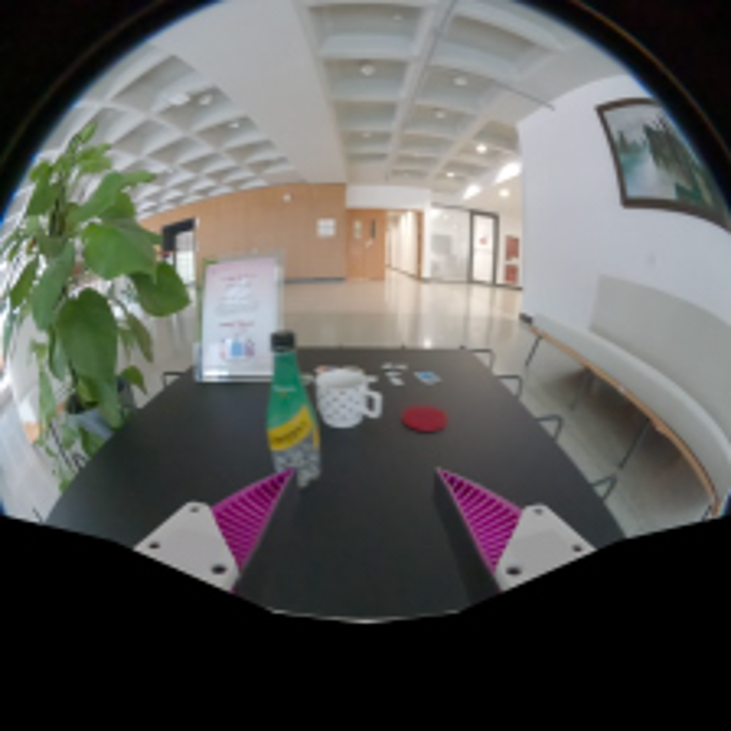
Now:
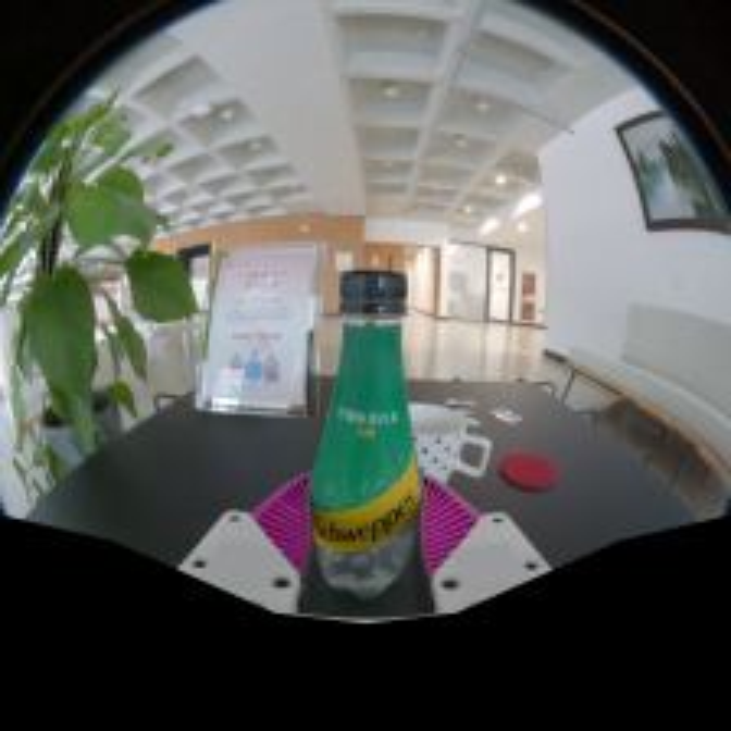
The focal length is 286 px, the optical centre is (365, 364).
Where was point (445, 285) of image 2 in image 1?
[428, 248]
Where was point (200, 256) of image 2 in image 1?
[185, 231]
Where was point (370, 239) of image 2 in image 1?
[352, 205]
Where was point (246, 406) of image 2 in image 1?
[233, 375]
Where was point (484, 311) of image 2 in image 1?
[468, 273]
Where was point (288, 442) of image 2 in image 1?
[261, 398]
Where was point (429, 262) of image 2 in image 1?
[412, 225]
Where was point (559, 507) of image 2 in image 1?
[436, 445]
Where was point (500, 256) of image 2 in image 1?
[484, 220]
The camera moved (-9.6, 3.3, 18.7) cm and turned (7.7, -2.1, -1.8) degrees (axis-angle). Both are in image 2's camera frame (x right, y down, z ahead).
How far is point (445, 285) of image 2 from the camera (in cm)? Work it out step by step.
Same point in image 1: (428, 248)
Lens distortion: too large to triangulate
Depth by eye ≈ 698.7 cm
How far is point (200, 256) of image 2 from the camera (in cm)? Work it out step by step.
Same point in image 1: (185, 231)
Lens distortion: too large to triangulate
Depth by eye ≈ 701.4 cm
